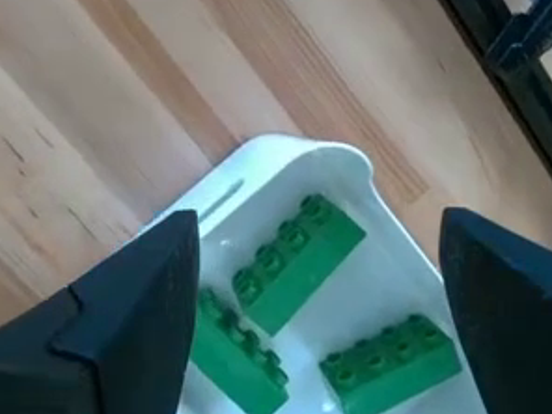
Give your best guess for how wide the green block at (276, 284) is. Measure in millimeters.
~33 mm

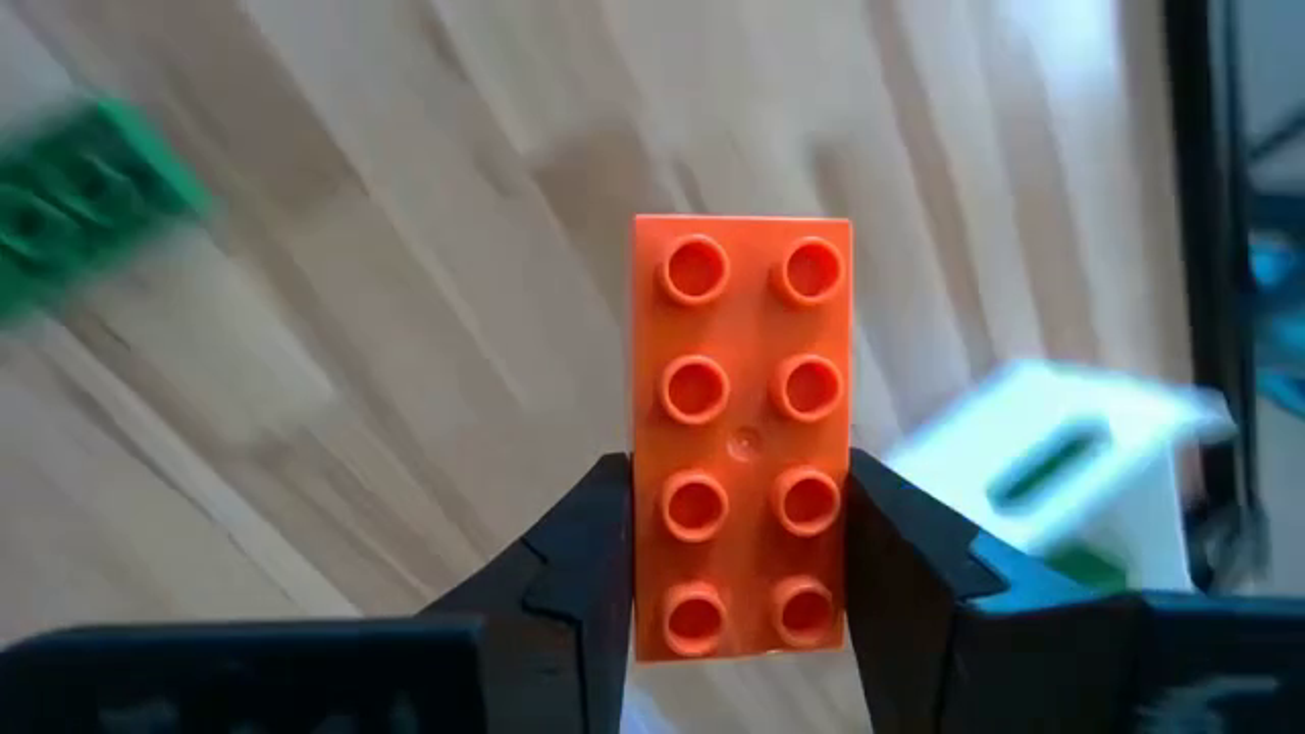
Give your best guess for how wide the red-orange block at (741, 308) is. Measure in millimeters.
~31 mm

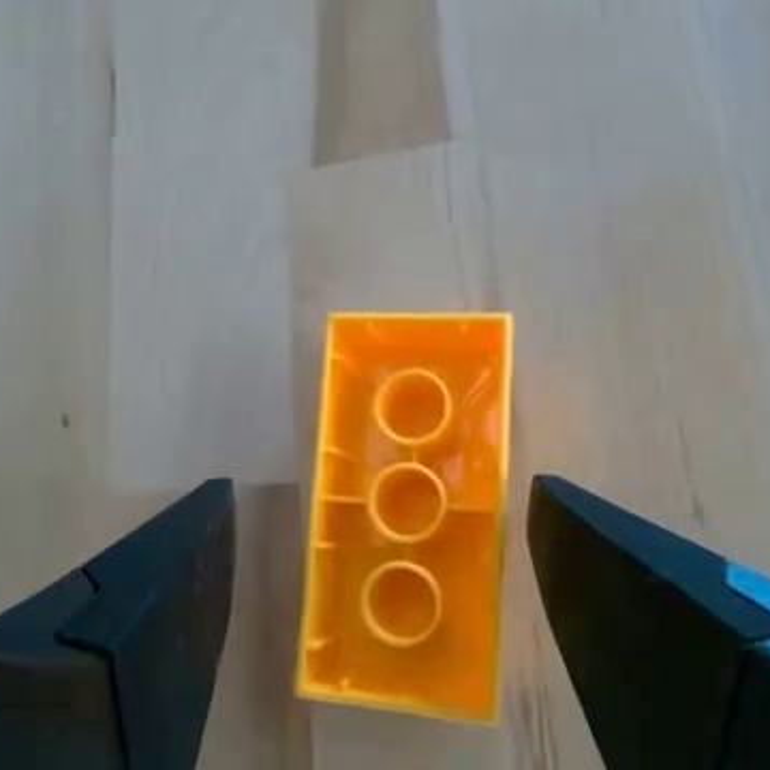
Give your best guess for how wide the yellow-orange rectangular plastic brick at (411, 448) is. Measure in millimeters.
~31 mm

